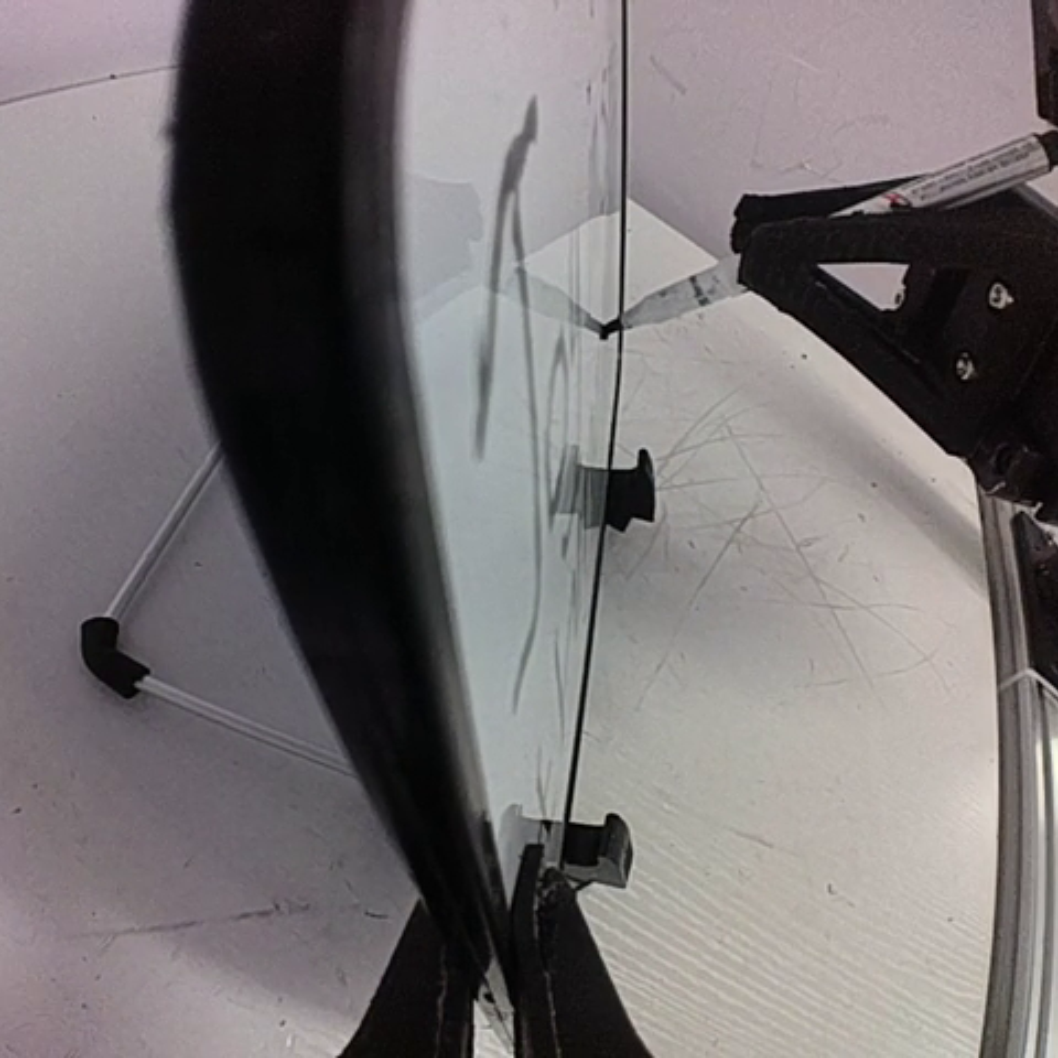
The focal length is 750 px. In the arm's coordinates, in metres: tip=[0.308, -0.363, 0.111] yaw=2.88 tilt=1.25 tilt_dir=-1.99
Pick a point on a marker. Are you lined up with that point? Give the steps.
Marker: pixel (1017, 164)
Spot straight below the gripper: (333, 984)
Offset right in the image ~ 0.094 m
Offset up in the image ~ 0.134 m
Image right, in the arm's axes = (cos(yaw), sin(yaw)) = (cos(2.88), sin(2.88)) = (-0.966, 0.259)
Image up, in the arm's axes = (-sin(yaw), cos(yaw)) = (-0.259, -0.966)
Move = offset right * image right + offset up * image up = 0.094 * (-0.966, 0.259) + 0.134 * (-0.259, -0.966) = (-0.126, -0.105) m
Goal = tip + move = (0.308, -0.363) + (-0.126, -0.105) = (0.182, -0.468) m
Length of the move = sqrt((-0.126)**2 + (-0.105)**2) = 0.164 m
Lined up (within 0.02 m)? 0.164 >= 0.02, so no
